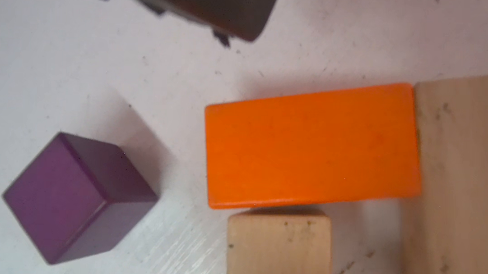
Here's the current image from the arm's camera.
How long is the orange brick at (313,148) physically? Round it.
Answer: 6 centimetres.
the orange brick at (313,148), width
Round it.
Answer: The orange brick at (313,148): about 3 centimetres.
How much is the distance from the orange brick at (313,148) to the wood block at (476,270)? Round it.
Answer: Somewhere around 5 centimetres.
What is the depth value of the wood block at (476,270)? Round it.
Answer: Close to 8 centimetres.
